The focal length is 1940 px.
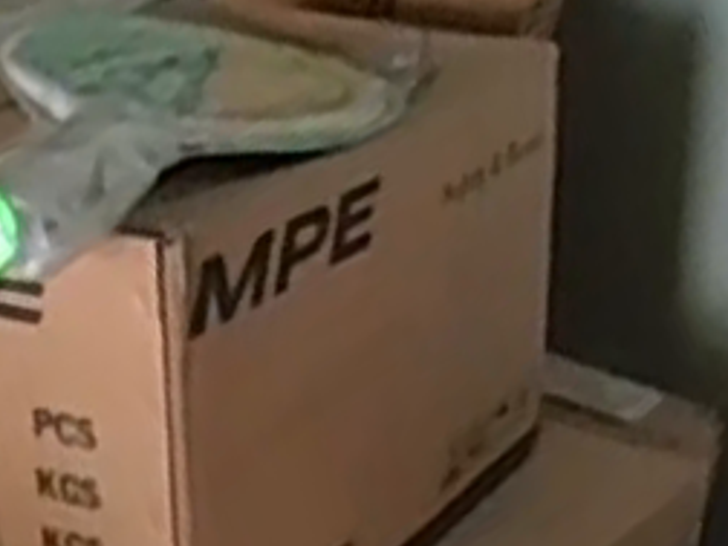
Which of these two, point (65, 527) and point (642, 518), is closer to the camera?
point (65, 527)

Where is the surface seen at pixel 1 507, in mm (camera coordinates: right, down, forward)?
(-199, 129, 1081)

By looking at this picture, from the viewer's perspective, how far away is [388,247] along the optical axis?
1.209 metres

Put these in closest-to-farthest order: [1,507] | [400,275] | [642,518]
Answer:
[1,507]
[400,275]
[642,518]

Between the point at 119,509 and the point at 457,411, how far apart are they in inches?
14.04

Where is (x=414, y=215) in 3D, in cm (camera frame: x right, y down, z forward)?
(3.2, -3.6, 122.7)

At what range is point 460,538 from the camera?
1.320m

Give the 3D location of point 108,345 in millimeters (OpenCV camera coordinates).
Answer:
(-131, 37, 1010)

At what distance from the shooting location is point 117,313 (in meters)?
0.997

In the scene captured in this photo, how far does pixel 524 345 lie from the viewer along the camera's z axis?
4.659ft

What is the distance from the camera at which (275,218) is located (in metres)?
1.081

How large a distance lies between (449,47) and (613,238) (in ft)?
2.039

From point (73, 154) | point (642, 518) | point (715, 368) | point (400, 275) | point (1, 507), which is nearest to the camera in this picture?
point (73, 154)

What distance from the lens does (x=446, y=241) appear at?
50.67 inches

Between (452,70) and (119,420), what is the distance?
1.469ft

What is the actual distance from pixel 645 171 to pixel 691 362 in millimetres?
195

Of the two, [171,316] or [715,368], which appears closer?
[171,316]

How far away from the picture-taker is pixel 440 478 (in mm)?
1325

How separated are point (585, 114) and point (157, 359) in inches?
40.79

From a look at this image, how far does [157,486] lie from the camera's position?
1026 mm

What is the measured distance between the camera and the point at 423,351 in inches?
50.28

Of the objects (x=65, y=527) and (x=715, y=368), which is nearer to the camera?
(x=65, y=527)

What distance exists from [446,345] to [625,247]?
0.672 m
